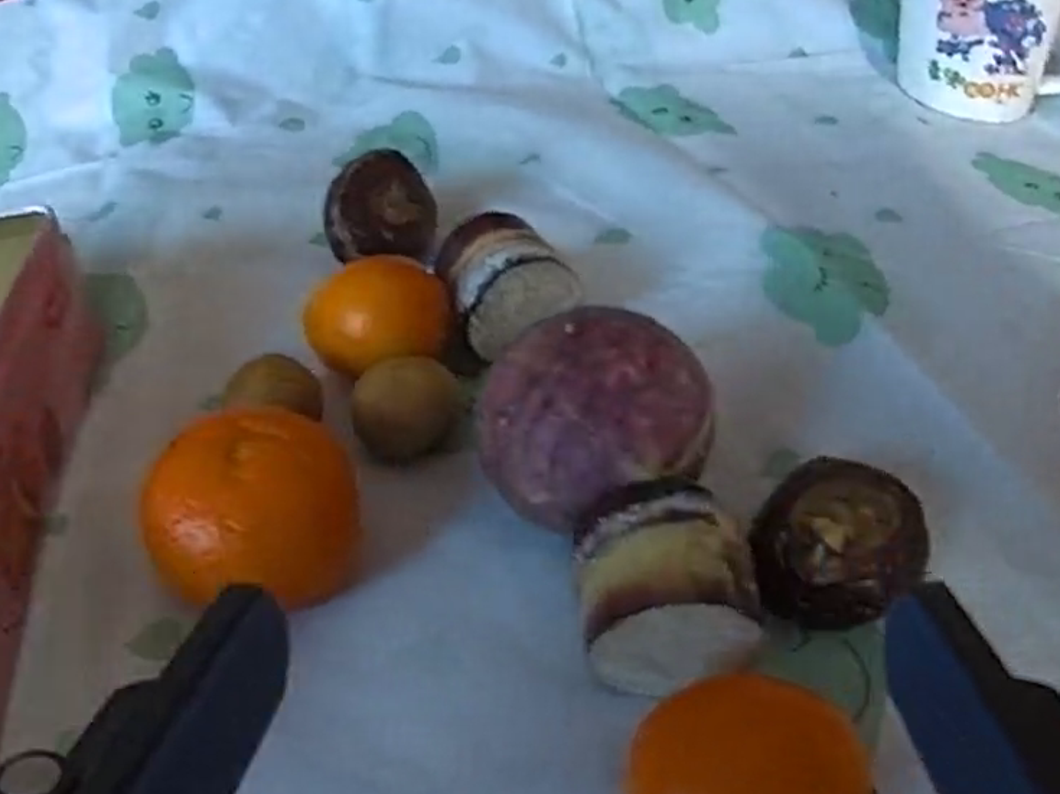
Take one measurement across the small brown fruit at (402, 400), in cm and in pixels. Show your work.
Real size: about 2.5 cm
Edges: (377, 363), (434, 448)
Size in the image = sqrt((434 - 377)^2 + (448 - 363)^2) = 102 px
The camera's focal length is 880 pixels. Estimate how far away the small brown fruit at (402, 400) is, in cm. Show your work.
Distance from the camera = focal length * real size / size in the image = 880 * 2.5 / 102 = 21.6 cm
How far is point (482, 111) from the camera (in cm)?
36.9
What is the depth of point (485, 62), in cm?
41.8
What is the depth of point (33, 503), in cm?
18.1
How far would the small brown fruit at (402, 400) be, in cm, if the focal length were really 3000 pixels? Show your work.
Distance from the camera = focal length * real size / size in the image = 3000 * 2.5 / 102 = 73.5 cm
